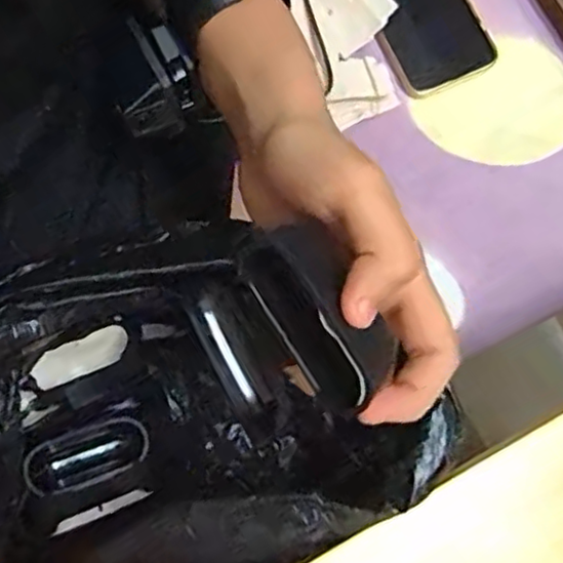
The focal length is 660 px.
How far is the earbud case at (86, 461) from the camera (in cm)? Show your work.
Endpoints: (24, 479), (147, 434)
Real span ≈ 7.1 cm
Span in the image = sqrt((147 - 24)^2 + (479 - 434)^2) = 131 px
Depth = focal length * real span / span in the image = 660 * 7.1 / 131 = 35.8 cm
